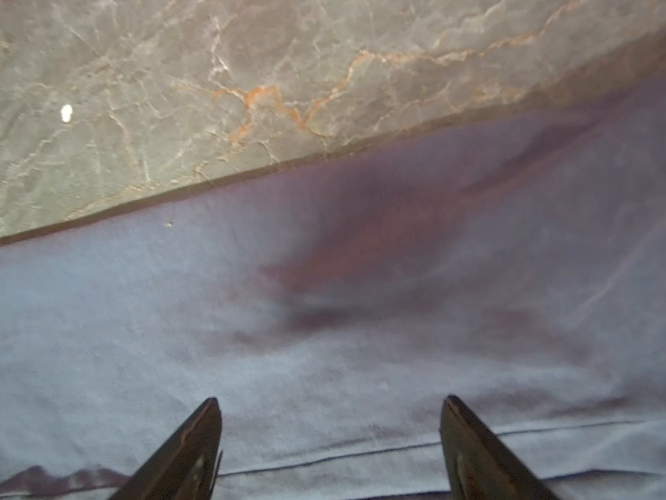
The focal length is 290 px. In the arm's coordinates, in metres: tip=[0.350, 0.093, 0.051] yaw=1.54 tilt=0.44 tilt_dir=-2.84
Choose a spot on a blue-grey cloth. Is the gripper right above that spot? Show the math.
Blue-grey cloth: pixel (322, 290)
Going straight down, the gripper lands at: (336, 364)
Gap right in the image ≈ -0.006 m
Gap up in the image ≈ 0.033 m
Image right, in the arm's axes = (cos(yaw), sin(yaw)) = (cos(1.54), sin(1.54)) = (0.031, 1.000)
Image up, in the arm's axes = (-sin(yaw), cos(yaw)) = (-1.000, 0.031)
Move = gap right × image right + gap up × image up = -0.006 × (0.031, 1.000) + 0.033 × (-1.000, 0.031) = (-0.033, -0.005) m
New position = tip + move = (0.350, 0.093) + (-0.033, -0.005) = (0.317, 0.088) m
Length of the move = √((-0.033)² + (-0.005)²) = 0.033 m
Lined up (within 0.02 m)? 0.033 ≥ 0.02, so no
